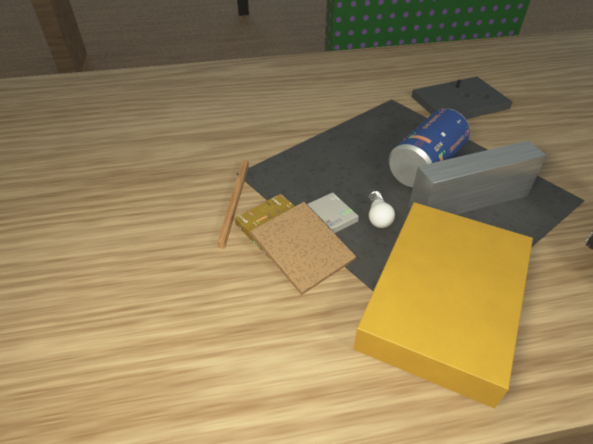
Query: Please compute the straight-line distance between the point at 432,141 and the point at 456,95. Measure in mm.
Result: 238
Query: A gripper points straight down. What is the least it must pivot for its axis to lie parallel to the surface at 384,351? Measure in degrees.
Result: 0
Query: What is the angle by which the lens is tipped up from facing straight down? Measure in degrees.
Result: 45
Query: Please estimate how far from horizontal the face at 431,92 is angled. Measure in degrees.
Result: 0
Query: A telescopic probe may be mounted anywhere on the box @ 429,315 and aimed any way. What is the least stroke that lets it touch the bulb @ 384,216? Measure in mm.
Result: 16
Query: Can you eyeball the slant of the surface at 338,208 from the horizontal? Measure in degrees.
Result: 0
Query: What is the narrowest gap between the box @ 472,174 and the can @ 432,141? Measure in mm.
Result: 12
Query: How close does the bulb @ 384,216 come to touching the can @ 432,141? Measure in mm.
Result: 52
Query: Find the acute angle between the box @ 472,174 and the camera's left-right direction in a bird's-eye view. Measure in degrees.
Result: 20
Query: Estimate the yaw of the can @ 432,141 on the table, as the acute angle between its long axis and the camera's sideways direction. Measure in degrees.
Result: 52
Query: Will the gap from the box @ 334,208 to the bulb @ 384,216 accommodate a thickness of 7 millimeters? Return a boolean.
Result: true
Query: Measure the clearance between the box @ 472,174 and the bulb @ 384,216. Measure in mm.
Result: 33
